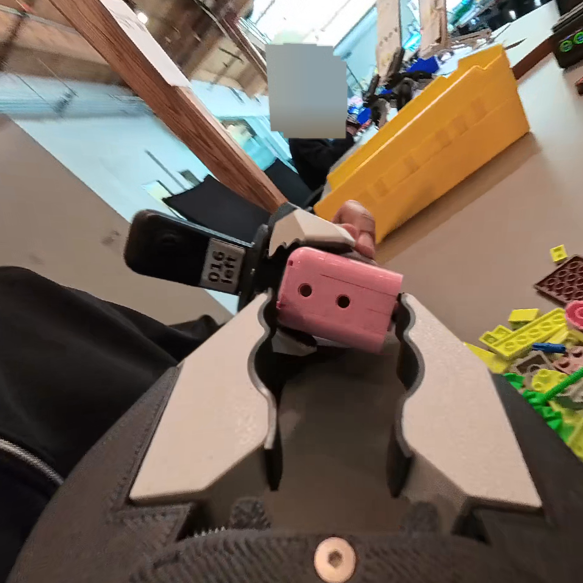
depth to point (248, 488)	2.6 in.
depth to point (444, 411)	2.8 in.
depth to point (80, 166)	157.3 in.
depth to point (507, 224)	11.4 in.
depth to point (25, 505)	8.6 in.
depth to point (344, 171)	25.8 in.
